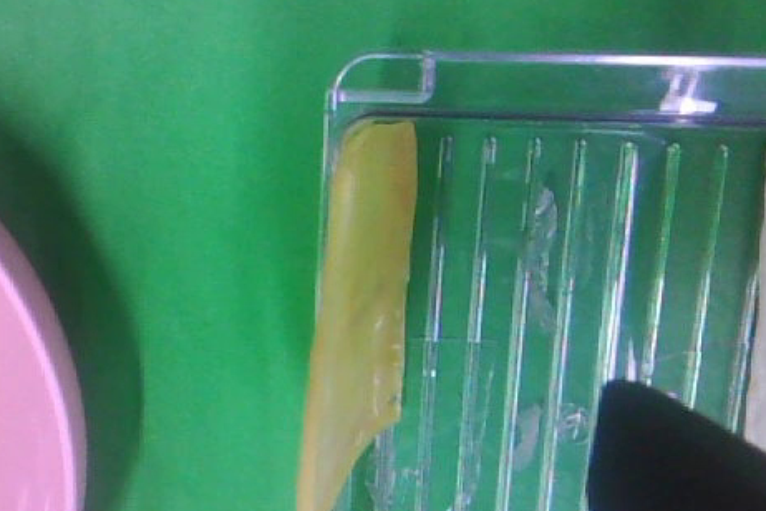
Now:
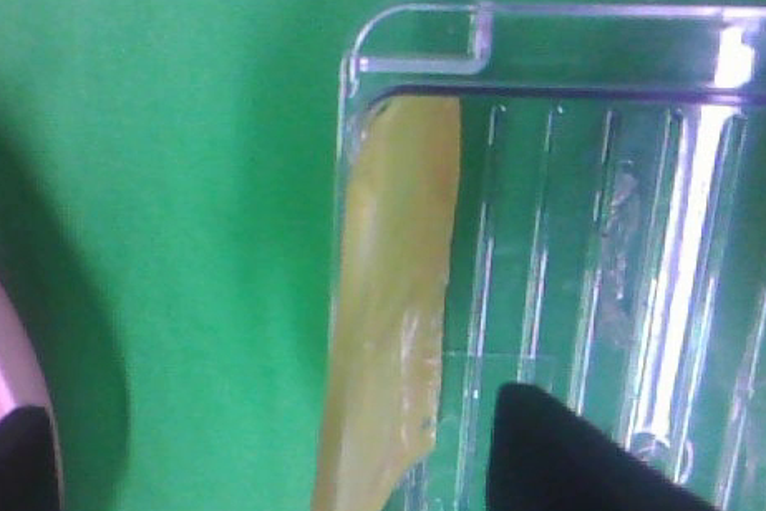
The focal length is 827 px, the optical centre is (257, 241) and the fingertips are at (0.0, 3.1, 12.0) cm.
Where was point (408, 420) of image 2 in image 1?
[378, 394]
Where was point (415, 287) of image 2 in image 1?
[382, 283]
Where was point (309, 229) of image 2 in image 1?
[297, 238]
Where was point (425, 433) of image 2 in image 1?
[392, 407]
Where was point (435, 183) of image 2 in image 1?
[397, 195]
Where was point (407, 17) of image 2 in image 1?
[372, 63]
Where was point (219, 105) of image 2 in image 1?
[224, 136]
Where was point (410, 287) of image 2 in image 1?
[378, 283]
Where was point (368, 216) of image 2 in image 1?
[344, 222]
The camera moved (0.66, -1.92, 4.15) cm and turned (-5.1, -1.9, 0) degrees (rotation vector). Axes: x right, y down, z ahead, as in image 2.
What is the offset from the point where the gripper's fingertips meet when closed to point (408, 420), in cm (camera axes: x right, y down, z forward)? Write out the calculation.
Same point in image 1: (378, 394)
Lens distortion: small
With the camera's turn undone = (378, 394) rotated by (5.1, 1.9, 0) degrees = (404, 320)
Disparity in y = 320 - 420 = -100 px
Pixels from centre = 320 - 241 = 79 px
Depth = (focal length × move down - pixels from centre × move ahead) / disparity = (827 × (-1.92) - 79 × 4.15) / (-100) = (-1587.84 - 327.85) / (-100) = -1915.69 / (-100) = 19.2 cm
Right of the camera = (x - centre x) × depth / focal length = (408 - 257) × 19.2 / 827 = 3.5 cm
Down from the camera = (y - centre y) × depth / focal length = (420 - 241) × 19.2 / 827 = 4.2 cm
Offset = (right, down, depth) - fingertips = (3.5, 4.2, 19.2) - (0.0, 3.1, 12.0) = (3.5, 1.1, 7.2) cm
Between the fingers? no
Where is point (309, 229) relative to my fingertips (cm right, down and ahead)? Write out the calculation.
Same point in image 1: (297, 238)
Lens distortion: small
With the camera's turn undone = (297, 238) rotated by (5.1, 1.9, 0) degrees = (325, 164)
Disparity in y = 164 - 229 = -65 px
Pixels from centre = 164 - 241 = -77 px
Depth = (focal length × move down - pixels from centre × move ahead) / disparity = (827 × (-1.92) - (-77) × 4.15) / (-65) = (-1587.84 - (-319.55)) / (-65) = -1268.29 / (-65) = 19.5 cm
Right of the camera = (x - centre x) × depth / focal length = (309 - 257) × 19.5 / 827 = 1.2 cm
Down from the camera = (y - centre y) × depth / focal length = (229 - 241) × 19.5 / 827 = -0.3 cm
Offset = (right, down, depth) - fingertips = (1.2, -0.3, 19.5) - (0.0, 3.1, 12.0) = (1.2, -3.4, 7.5) cm
Between the fingers? no
